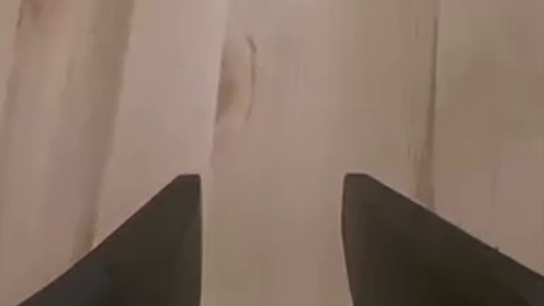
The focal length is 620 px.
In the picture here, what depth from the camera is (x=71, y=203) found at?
0.852ft

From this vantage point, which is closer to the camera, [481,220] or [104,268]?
[104,268]

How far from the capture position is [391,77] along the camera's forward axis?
27.1 cm

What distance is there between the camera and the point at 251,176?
0.26 m

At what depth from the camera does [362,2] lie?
27.4cm

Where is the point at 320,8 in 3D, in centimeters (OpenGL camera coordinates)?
(2.1, 6.4, -27.2)

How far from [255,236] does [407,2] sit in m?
0.12

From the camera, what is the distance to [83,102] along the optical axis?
26.3 cm

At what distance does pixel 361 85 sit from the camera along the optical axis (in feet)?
0.89

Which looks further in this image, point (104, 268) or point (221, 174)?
point (221, 174)

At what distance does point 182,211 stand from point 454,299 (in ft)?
0.12

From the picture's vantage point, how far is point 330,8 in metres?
0.27

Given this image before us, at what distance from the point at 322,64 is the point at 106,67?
0.09m

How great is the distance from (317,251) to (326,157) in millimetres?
39

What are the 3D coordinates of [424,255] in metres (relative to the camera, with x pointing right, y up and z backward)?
(0.018, -0.012, -0.078)

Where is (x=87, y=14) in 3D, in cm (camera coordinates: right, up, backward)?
(-8.2, 6.2, -26.6)

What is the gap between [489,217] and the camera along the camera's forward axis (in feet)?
0.88

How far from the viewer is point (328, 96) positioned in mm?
269

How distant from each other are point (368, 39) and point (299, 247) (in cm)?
9.4
